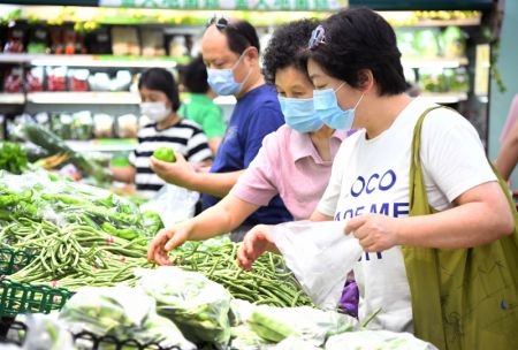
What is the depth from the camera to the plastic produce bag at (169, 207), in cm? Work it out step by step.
Opposite edges: (157, 191), (191, 217)
Actual size across the view ≈ 23.3 cm
Size in pixels = √((191 - 157)² + (217 - 191)²) = 43 px
Focal length ≈ 880 px
Distance = focal length × actual size / size in pixels = 880 × 23.3 / 43 = 476.8 cm
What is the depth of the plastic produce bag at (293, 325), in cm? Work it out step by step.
Opposite edges: (235, 325), (355, 324)
Actual size across the view ≈ 27.7 cm
Size in pixels = √((355 - 235)² + (325 - 324)²) = 120 px
Distance = focal length × actual size / size in pixels = 880 × 27.7 / 120 = 203.1 cm
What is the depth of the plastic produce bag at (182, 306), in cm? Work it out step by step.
Opposite edges: (136, 282), (230, 335)
Actual size across the view ≈ 23.0 cm
Size in pixels = √((230 - 136)² + (335 - 282)²) = 108 px
Distance = focal length × actual size / size in pixels = 880 × 23.0 / 108 = 187.4 cm
